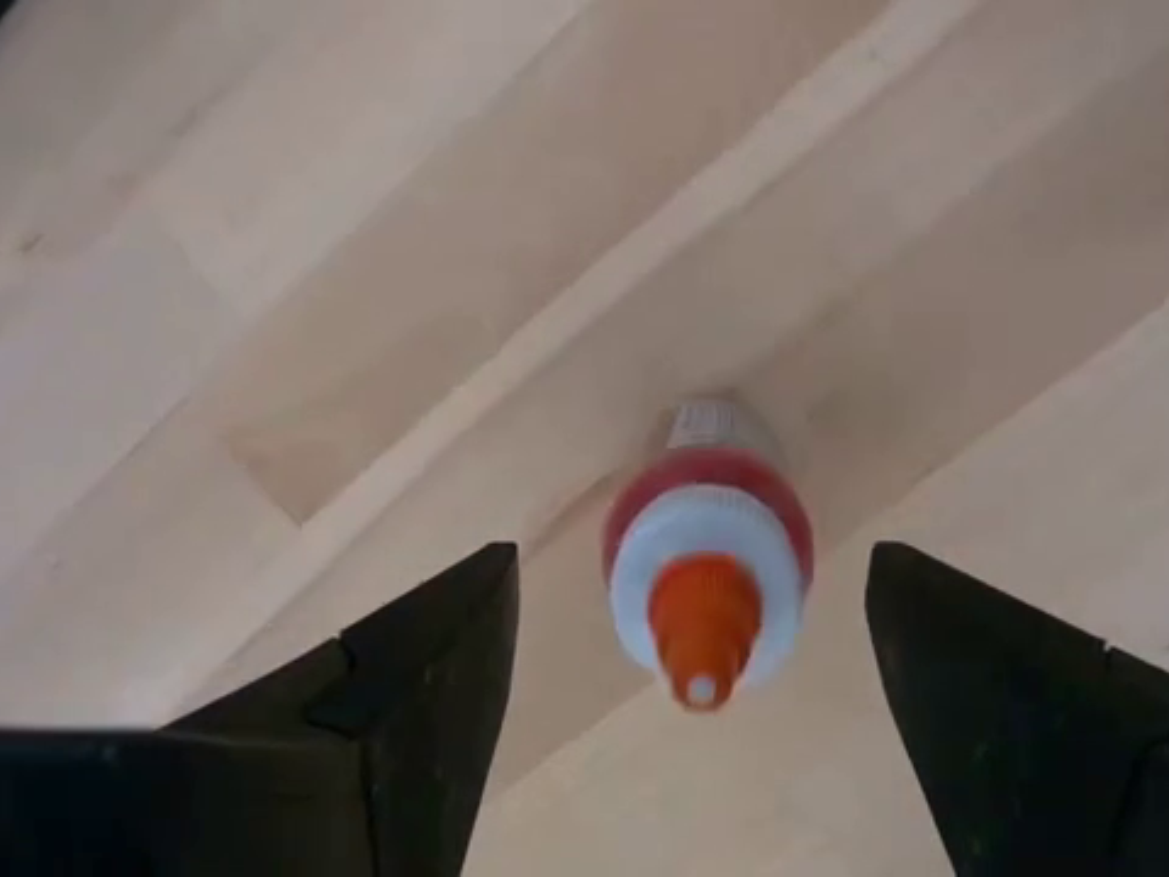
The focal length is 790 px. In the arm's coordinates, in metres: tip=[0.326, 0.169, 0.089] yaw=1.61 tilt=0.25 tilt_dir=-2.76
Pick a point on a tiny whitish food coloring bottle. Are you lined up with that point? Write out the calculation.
Tiny whitish food coloring bottle: at (707, 534)
Spot straight below the gripper: (698, 584)
Gap right in the picture ≈ 0.001 m
Gap up in the picture ≈ 0.006 m
Picture right, in the arm's axes = (cos(yaw), sin(yaw)) = (cos(1.61), sin(1.61)) = (-0.039, 0.999)
Picture up, in the arm's axes = (-sin(yaw), cos(yaw)) = (-0.999, -0.039)
Move = gap right × picture right + gap up × picture up = 0.001 × (-0.039, 0.999) + 0.006 × (-0.999, -0.039) = (-0.006, 0.001) m
Target = tip + move = (0.326, 0.169) + (-0.006, 0.001) = (0.320, 0.170) m
Distance to move = √((-0.006)² + 0.001²) = 0.006 m
Lined up (within 0.02 m)? 0.006 < 0.02, so yes
